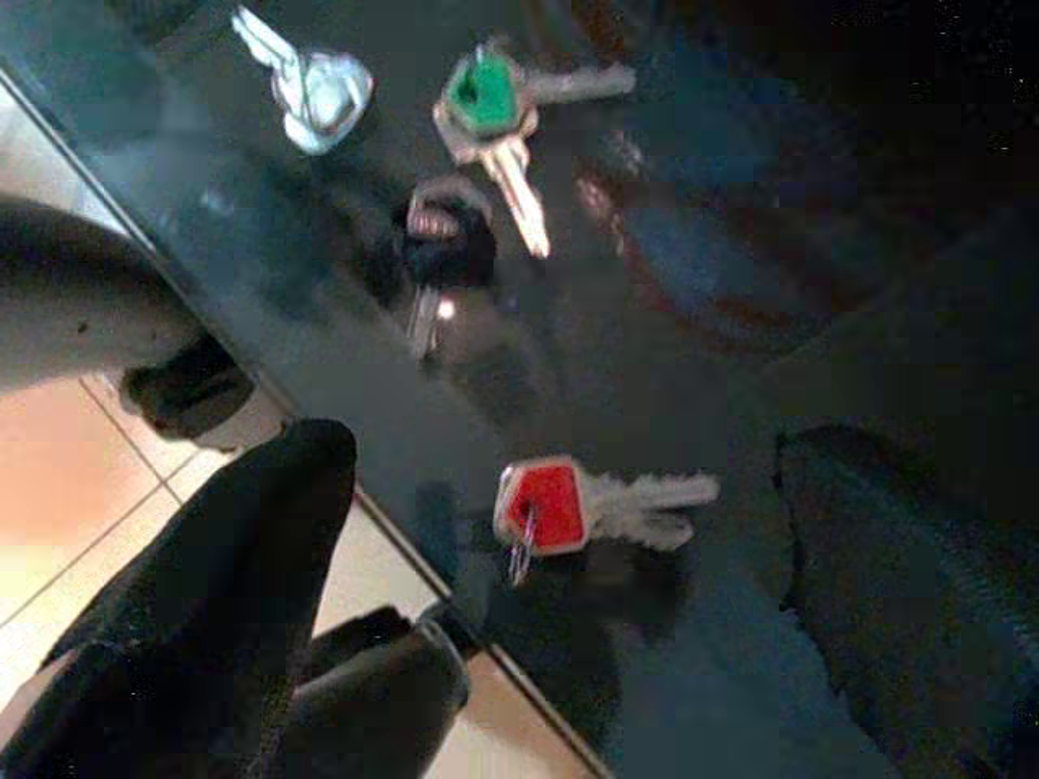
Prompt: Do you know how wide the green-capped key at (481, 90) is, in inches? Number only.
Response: 0.7

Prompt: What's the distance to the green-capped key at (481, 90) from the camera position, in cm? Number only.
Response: 17.6

